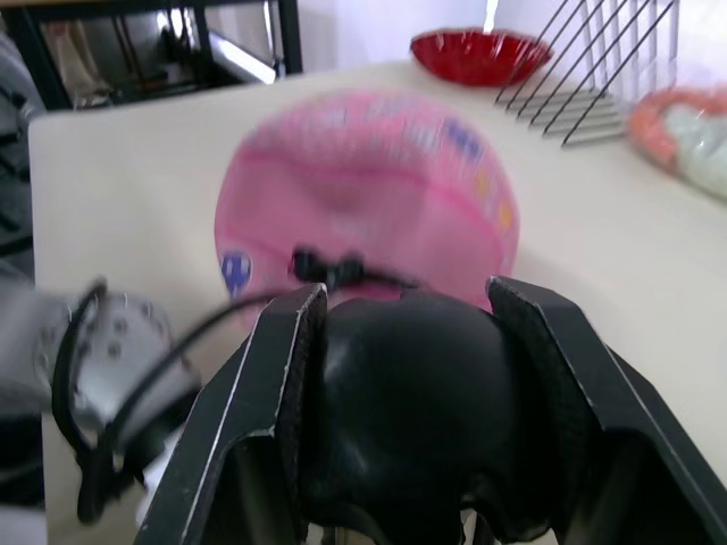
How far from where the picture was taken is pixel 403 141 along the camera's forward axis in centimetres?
20.1

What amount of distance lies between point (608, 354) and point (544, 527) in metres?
0.03

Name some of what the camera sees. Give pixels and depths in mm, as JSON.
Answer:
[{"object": "black handle", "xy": [408, 414], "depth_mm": 63}]

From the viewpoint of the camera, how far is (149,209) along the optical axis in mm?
435

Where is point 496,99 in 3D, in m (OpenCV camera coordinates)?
(0.199, -0.252, 0.658)

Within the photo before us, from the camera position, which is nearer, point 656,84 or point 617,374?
point 617,374

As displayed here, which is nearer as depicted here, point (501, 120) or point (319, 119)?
point (319, 119)

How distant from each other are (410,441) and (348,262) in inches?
5.35

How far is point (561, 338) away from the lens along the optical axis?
0.07m

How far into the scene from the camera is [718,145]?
449mm

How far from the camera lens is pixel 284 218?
23.0cm

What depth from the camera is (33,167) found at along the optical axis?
49.7 centimetres

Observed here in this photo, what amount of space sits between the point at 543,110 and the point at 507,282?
24.97 inches

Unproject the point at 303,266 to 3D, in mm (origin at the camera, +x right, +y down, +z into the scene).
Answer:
(-28, -1, 215)

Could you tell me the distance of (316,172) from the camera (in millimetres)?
219

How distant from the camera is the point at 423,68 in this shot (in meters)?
0.78

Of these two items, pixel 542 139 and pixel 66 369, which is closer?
pixel 66 369

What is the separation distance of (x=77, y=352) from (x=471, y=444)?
0.633ft
